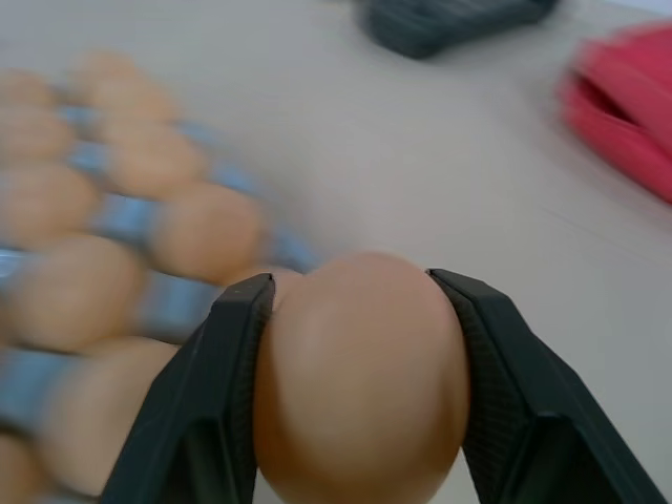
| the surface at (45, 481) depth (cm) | 10 |
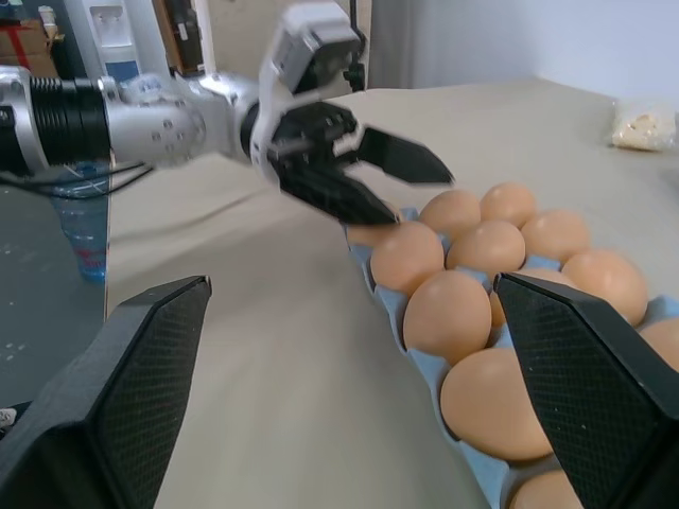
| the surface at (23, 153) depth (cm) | 25 |
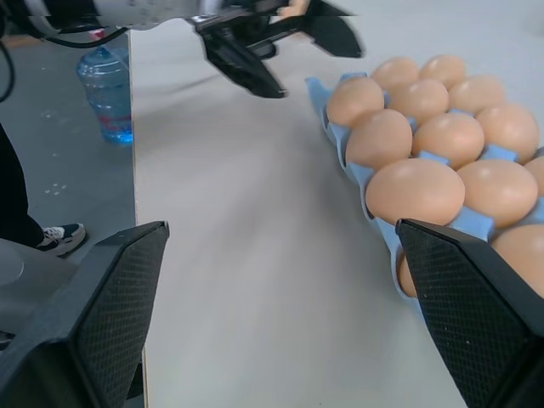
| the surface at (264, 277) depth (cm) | 19 |
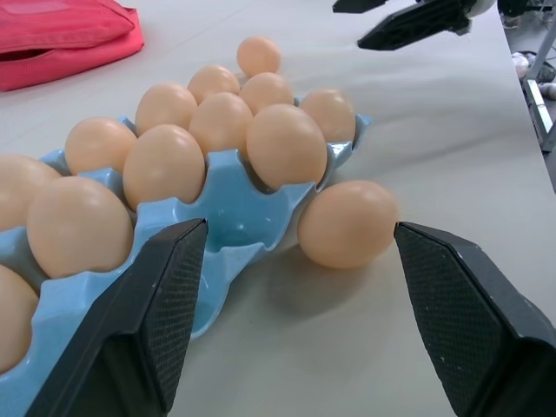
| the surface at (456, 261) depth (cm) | 7 |
